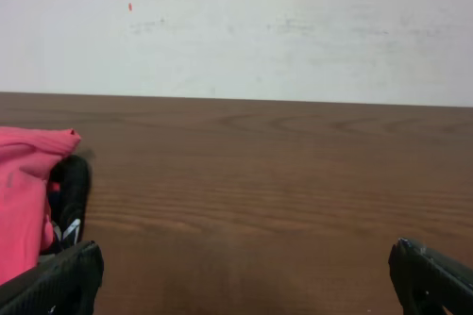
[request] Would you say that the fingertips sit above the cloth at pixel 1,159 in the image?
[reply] no
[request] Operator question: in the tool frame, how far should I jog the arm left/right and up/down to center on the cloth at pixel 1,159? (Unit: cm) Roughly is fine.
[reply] 24 centimetres to the left, 7 centimetres down
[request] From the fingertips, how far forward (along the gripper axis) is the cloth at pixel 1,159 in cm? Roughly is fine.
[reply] 18 centimetres
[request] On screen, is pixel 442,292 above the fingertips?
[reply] no
